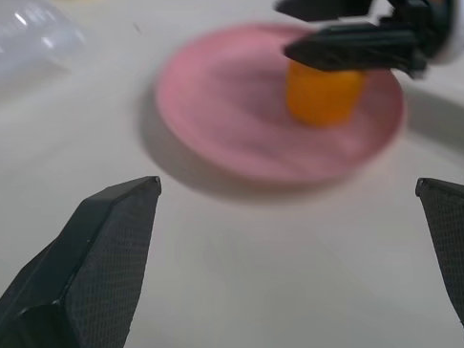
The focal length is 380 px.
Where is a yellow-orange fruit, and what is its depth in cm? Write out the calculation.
Location: (323, 96)
Endpoints: (285, 91), (356, 101)
Size in pixels = √((356 - 285)² + (101 - 91)²) = 72 px
Actual size ≈ 5.5 cm
Distance = focal length · actual size / size in pixels = 380 · 5.5 / 72 = 29.0 cm
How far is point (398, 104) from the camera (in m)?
0.298
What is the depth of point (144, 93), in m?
0.325
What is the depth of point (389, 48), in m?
0.214
